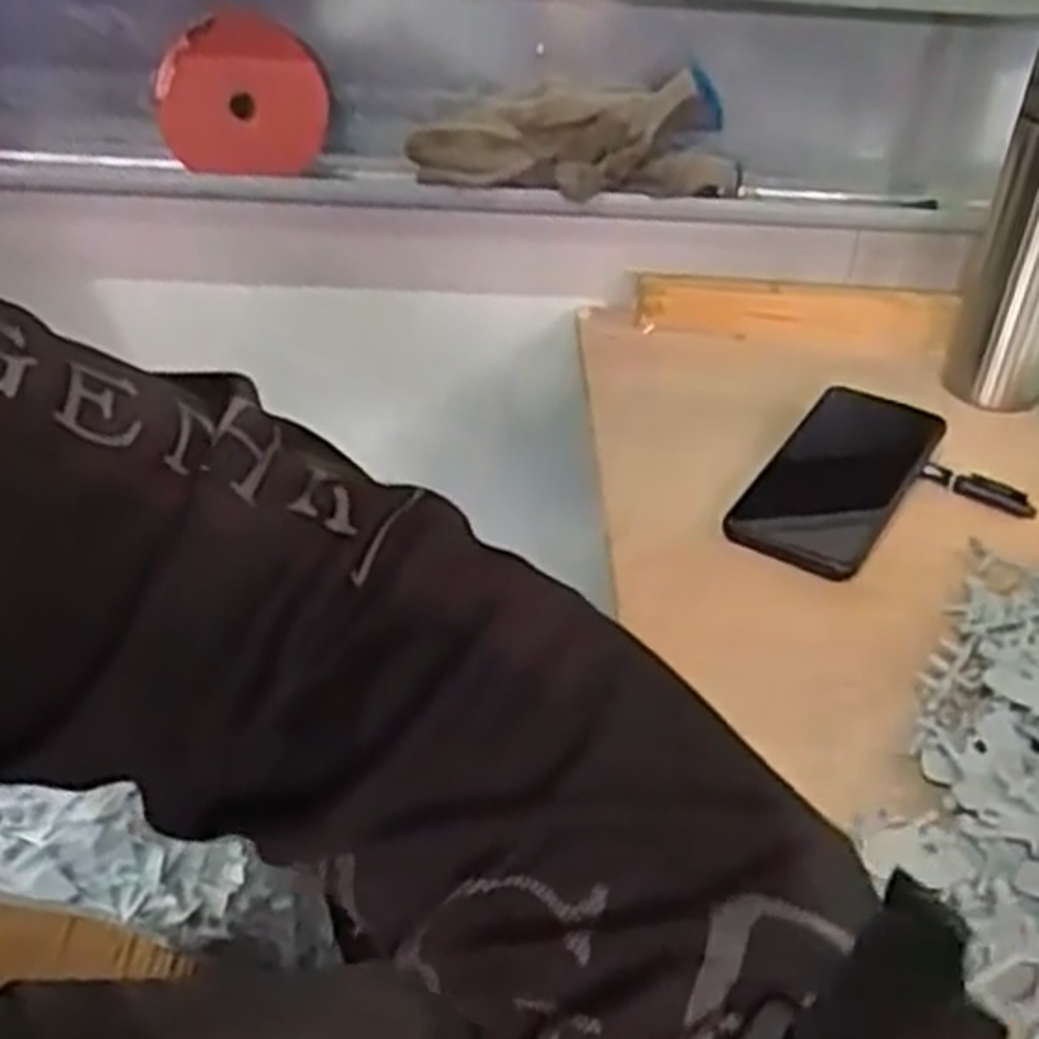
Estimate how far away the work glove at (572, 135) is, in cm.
75.9
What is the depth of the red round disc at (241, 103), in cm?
75.0
